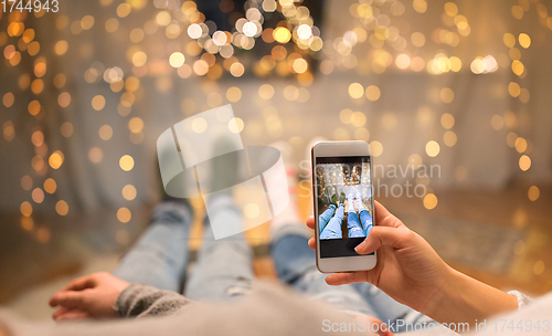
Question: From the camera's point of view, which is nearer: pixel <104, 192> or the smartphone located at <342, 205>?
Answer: The smartphone located at <342, 205>.

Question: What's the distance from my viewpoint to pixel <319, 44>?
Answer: 50.7 centimetres.

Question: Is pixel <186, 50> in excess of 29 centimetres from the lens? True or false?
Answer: True.

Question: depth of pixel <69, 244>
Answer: 49.0 centimetres.

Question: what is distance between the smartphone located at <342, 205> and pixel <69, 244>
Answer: 40.7 centimetres.

